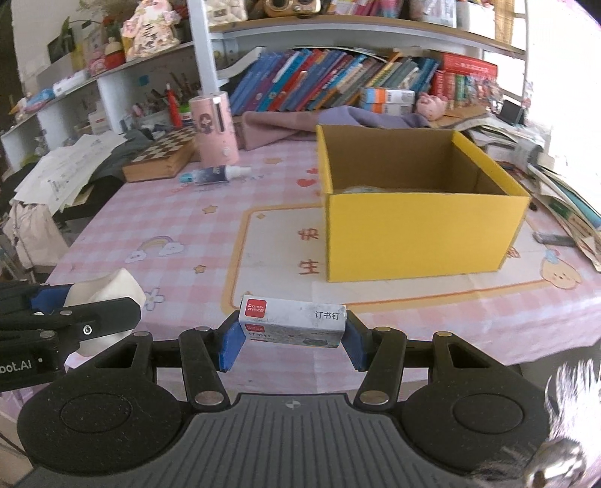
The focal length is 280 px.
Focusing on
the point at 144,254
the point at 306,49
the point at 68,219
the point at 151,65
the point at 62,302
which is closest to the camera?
the point at 62,302

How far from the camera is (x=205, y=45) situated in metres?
0.56

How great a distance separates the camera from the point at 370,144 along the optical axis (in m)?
0.42

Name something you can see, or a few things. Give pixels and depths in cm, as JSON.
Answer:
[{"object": "yellow cardboard box", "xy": [421, 233], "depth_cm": 26.9}, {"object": "small staple box", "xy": [293, 325], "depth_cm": 11.8}]

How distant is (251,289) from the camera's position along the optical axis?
1.075ft

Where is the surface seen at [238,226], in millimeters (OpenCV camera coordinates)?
(-81, -36, 423)

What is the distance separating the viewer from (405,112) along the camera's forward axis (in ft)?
2.23

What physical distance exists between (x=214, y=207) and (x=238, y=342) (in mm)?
390

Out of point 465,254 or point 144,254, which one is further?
point 144,254

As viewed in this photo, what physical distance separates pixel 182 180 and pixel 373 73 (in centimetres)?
59.9

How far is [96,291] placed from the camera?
0.13m

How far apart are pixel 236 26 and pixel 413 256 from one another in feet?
2.24

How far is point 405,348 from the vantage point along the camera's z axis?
80 millimetres

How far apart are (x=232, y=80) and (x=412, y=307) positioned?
781 mm

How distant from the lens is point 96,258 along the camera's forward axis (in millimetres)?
399

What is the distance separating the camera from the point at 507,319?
0.836 feet

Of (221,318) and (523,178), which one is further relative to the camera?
(523,178)

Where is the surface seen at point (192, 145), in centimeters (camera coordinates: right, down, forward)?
(-25.1, -26.8, 65.3)
